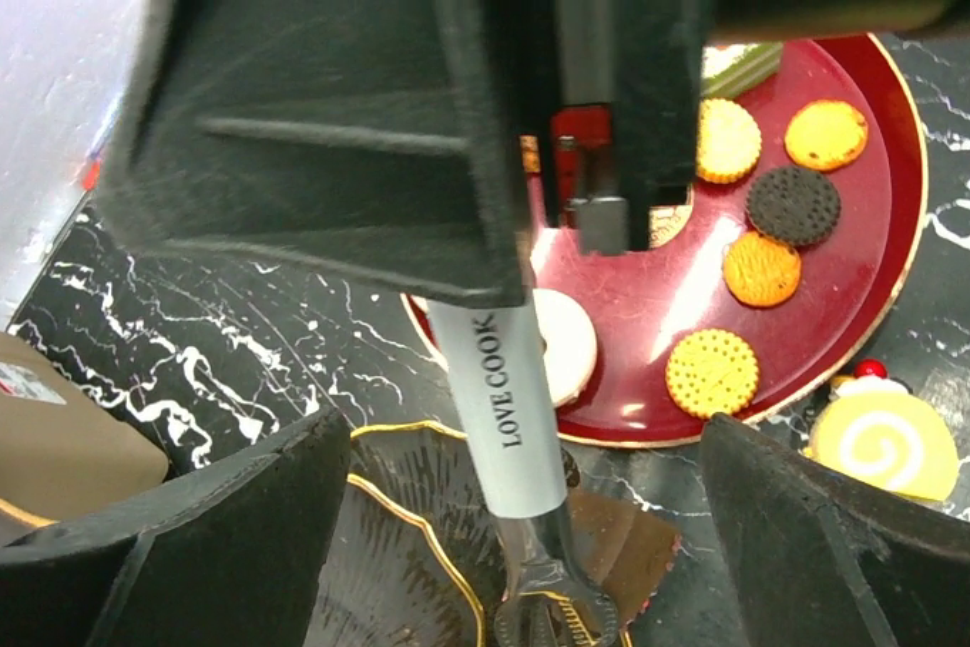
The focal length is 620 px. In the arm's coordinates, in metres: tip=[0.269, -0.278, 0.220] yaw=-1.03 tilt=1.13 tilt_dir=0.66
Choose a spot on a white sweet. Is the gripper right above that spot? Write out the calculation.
White sweet: at (569, 344)
Spot straight below the gripper: (523, 421)
Offset right in the picture ≈ -0.022 m (as if seen from straight overhead; perspective puts the point's pixel right of the landing spot)
Offset up in the picture ≈ 0.064 m
Picture right, in the arm's axes = (cos(yaw), sin(yaw)) = (cos(-1.03), sin(-1.03)) = (0.515, -0.857)
Picture up, in the arm's axes = (-sin(yaw), cos(yaw)) = (0.857, 0.515)
Move = offset right * picture right + offset up * picture up = -0.022 * (0.515, -0.857) + 0.064 * (0.857, 0.515) = (0.044, 0.052) m
New position = tip + move = (0.269, -0.278) + (0.044, 0.052) = (0.313, -0.226) m
Distance to move = sqrt(0.044^2 + 0.052^2) = 0.068 m
Lined up (within 0.02 m)? 0.068 >= 0.02, so no
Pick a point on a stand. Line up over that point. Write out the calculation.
Stand: at (398, 572)
Spot straight below the gripper: (523, 421)
Offset right in the picture ≈ -0.066 m
Offset up in the picture ≈ -0.044 m
Picture right, in the arm's axes = (cos(yaw), sin(yaw)) = (cos(-1.03), sin(-1.03)) = (0.515, -0.857)
Picture up, in the arm's axes = (-sin(yaw), cos(yaw)) = (0.857, 0.515)
Move = offset right * picture right + offset up * picture up = -0.066 * (0.515, -0.857) + (-0.044) * (0.857, 0.515) = (-0.072, 0.034) m
New position = tip + move = (0.269, -0.278) + (-0.072, 0.034) = (0.197, -0.244) m
Distance to move = sqrt((-0.072)^2 + 0.034^2) = 0.080 m
Lined up before moving (within 0.02 m)? 0.080 >= 0.02, so no
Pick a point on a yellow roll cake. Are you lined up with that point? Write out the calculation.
Yellow roll cake: at (883, 443)
Spot straight below the gripper: (523, 421)
Offset right in the picture ≈ 0.125 m
Offset up in the picture ≈ 0.006 m (as if seen from straight overhead; perspective puts the point's pixel below the landing spot)
Picture right, in the arm's axes = (cos(yaw), sin(yaw)) = (cos(-1.03), sin(-1.03)) = (0.515, -0.857)
Picture up, in the arm's axes = (-sin(yaw), cos(yaw)) = (0.857, 0.515)
Move = offset right * picture right + offset up * picture up = 0.125 * (0.515, -0.857) + 0.006 * (0.857, 0.515) = (0.070, -0.104) m
New position = tip + move = (0.269, -0.278) + (0.070, -0.104) = (0.339, -0.382) m
Distance to move = sqrt(0.070^2 + (-0.104)^2) = 0.125 m
Lined up (within 0.02 m)? 0.125 >= 0.02, so no
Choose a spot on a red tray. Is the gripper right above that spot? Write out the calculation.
Red tray: at (868, 272)
Spot straight below the gripper: (523, 421)
Offset right in the picture ≈ 0.137 m
Offset up in the picture ≈ 0.100 m
Picture right, in the arm's axes = (cos(yaw), sin(yaw)) = (cos(-1.03), sin(-1.03)) = (0.515, -0.857)
Picture up, in the arm's axes = (-sin(yaw), cos(yaw)) = (0.857, 0.515)
Move = offset right * picture right + offset up * picture up = 0.137 * (0.515, -0.857) + 0.100 * (0.857, 0.515) = (0.156, -0.066) m
New position = tip + move = (0.269, -0.278) + (0.156, -0.066) = (0.425, -0.344) m
Distance to move = sqrt(0.156^2 + (-0.066)^2) = 0.169 m
Lined up (within 0.02 m)? 0.169 >= 0.02, so no
